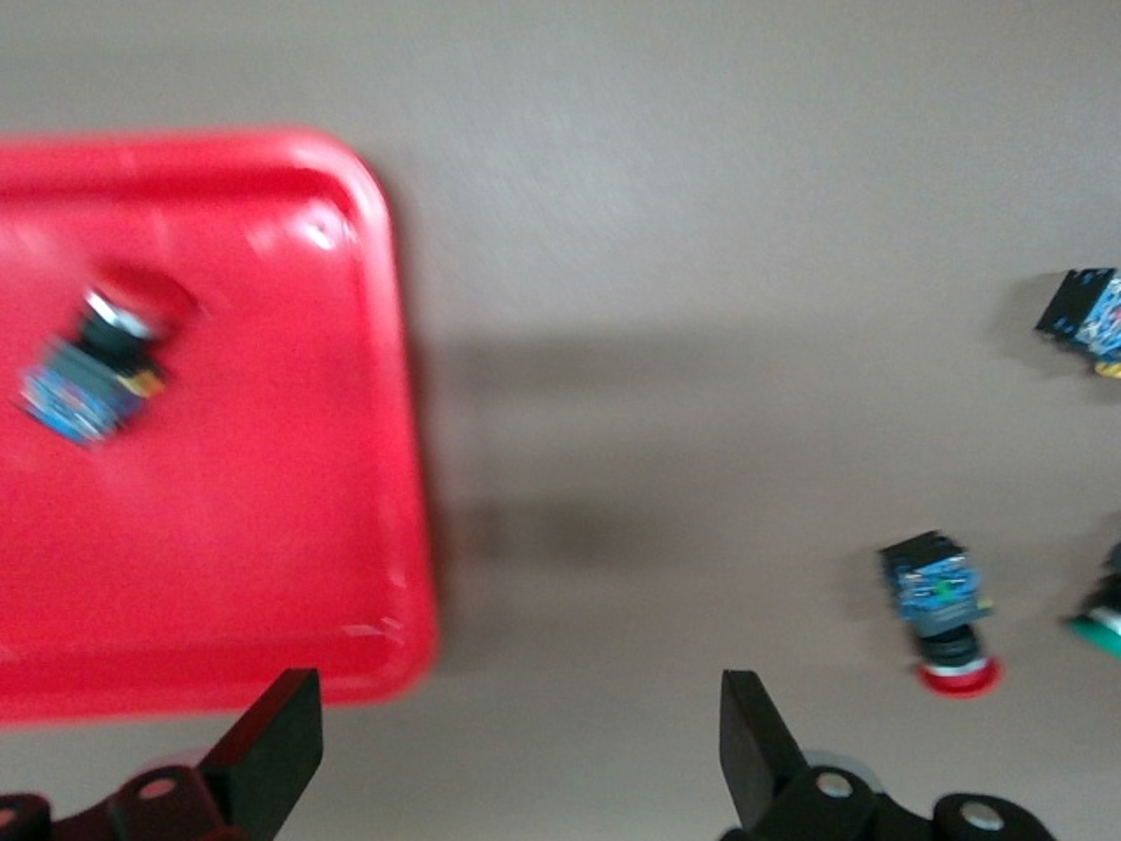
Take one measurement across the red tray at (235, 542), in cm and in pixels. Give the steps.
True size ≈ 26.4 cm
Edges: (198, 135), (219, 706)
Size in pixels = sqrt((219 - 198)^2 + (706 - 135)^2) = 571 px
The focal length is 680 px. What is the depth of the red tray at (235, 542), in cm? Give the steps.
Distance from the camera = focal length * true size / size in pixels = 680 * 26.4 / 571 = 31.4 cm
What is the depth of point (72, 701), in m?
0.332
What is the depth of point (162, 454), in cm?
33.0
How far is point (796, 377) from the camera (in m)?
0.332
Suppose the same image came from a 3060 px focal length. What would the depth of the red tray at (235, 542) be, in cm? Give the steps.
Distance from the camera = focal length * true size / size in pixels = 3060 * 26.4 / 571 = 141.5 cm
